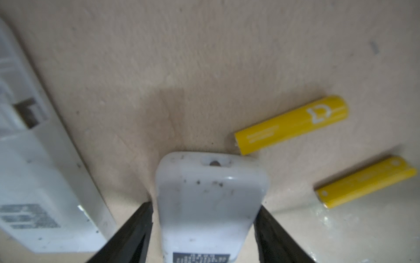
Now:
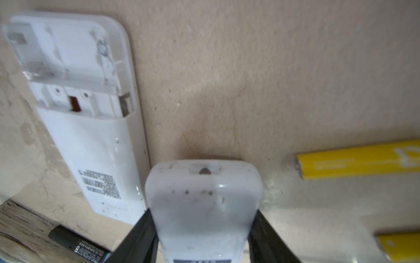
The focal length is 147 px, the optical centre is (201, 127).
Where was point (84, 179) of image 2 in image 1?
[2, 217]
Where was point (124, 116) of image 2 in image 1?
[30, 127]
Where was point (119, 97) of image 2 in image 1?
[15, 105]
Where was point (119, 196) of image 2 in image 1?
[57, 225]
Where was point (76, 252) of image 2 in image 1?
out of view
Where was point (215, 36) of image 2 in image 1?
[119, 18]
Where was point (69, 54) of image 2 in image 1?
out of view
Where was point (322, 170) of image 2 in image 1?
[256, 142]
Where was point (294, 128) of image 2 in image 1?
[226, 107]
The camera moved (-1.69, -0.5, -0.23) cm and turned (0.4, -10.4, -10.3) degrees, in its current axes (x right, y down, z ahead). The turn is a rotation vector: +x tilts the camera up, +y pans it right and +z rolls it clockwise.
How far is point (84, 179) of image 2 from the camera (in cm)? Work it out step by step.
In image 1: (2, 217)
Lens distortion: small, but non-square pixels can throw off triangulation
Depth ~ 9.4 cm
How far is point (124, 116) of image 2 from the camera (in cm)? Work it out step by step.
In image 1: (30, 127)
Lens distortion: small
Without the rotation = (30, 127) rotated by (-0.4, 10.4, 10.3) degrees = (84, 104)
Disparity in x = 84 - 124 = -40 px
Pixels from centre = 84 - 201 = -117 px
Depth = (focal length * move right - pixels from centre * move ahead) / disparity = (147 * (-1.69) - (-117) * (-0.23)) / (-40) = (-248.43 - 26.91) / (-40) = -275.34 / (-40) = 6.9 cm
